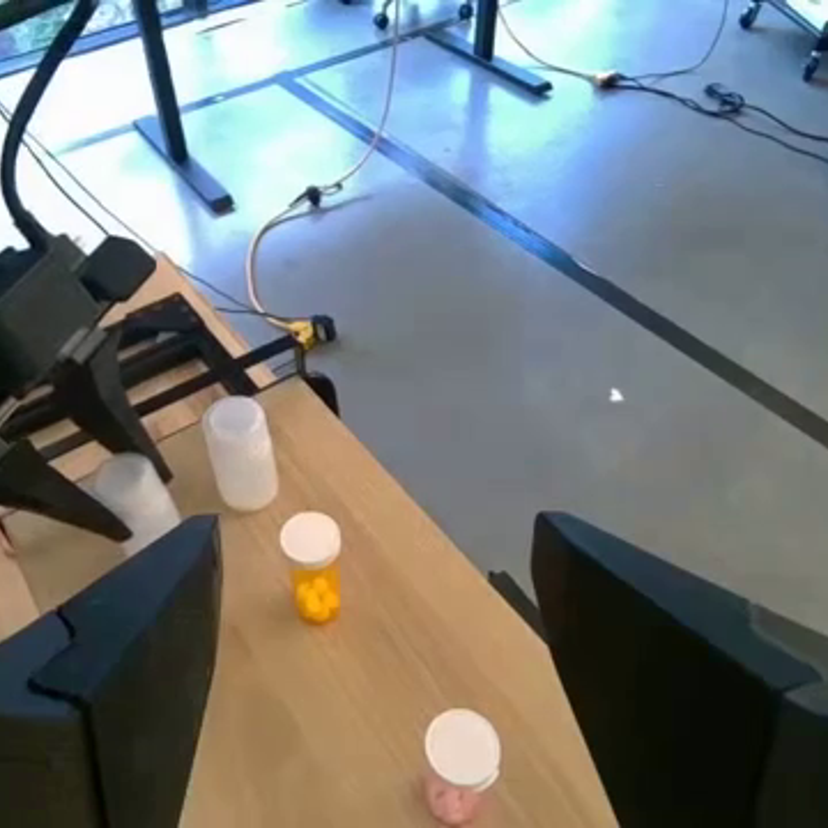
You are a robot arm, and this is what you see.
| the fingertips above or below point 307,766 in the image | above |
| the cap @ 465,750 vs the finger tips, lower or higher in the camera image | lower |
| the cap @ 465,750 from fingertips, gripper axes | right 0.04 metres, down 0.15 metres, forward 0.11 metres |
